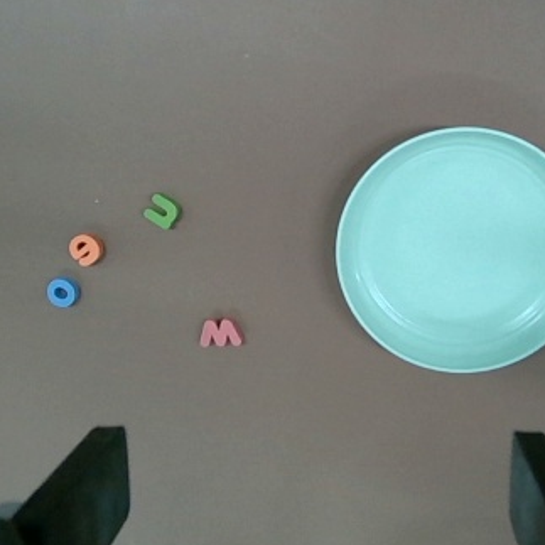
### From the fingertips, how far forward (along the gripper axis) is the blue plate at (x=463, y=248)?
about 0.362 metres

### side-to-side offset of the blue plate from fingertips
0.090 metres right

